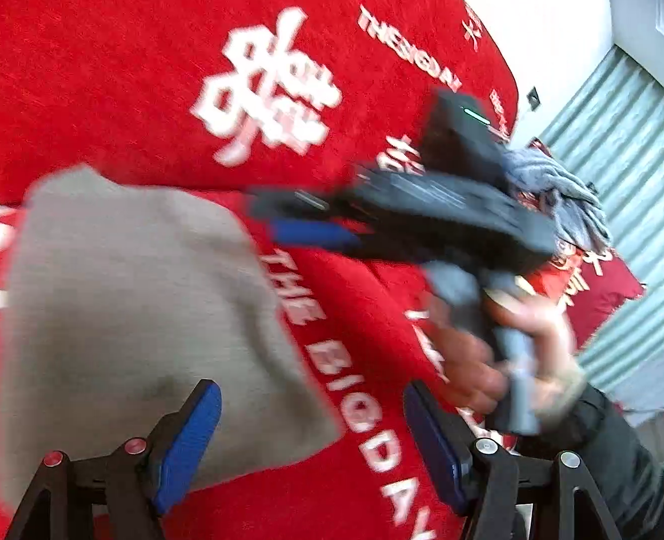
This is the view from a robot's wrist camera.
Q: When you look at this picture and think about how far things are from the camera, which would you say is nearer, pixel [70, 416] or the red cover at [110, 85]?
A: pixel [70, 416]
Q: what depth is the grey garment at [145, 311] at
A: about 19.6 centimetres
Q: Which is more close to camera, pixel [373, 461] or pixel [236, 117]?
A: pixel [373, 461]
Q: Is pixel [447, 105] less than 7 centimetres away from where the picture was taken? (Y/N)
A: N
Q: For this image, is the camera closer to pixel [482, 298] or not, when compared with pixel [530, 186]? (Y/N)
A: Y
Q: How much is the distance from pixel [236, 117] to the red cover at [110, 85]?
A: about 14.9 centimetres
